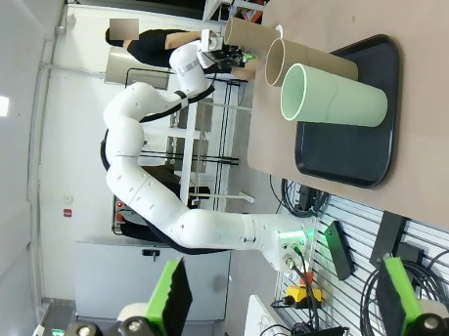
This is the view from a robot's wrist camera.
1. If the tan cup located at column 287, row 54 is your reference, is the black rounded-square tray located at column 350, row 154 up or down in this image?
down
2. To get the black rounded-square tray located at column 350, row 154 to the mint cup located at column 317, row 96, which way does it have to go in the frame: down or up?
up
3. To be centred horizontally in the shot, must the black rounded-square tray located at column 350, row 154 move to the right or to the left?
left
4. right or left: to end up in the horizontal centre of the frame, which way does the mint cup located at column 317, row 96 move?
left
